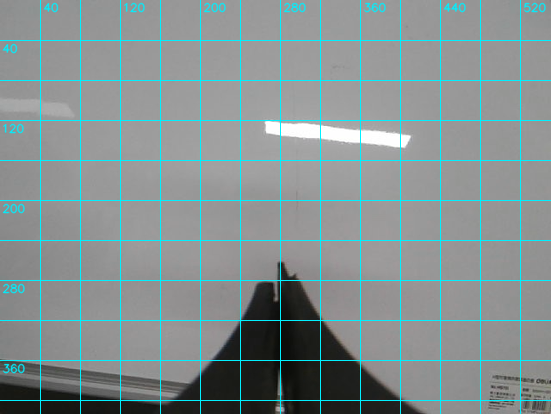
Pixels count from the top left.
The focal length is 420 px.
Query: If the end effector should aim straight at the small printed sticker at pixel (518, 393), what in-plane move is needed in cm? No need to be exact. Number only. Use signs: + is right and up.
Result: +18, -18
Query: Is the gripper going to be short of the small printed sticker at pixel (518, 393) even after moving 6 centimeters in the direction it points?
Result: Yep.
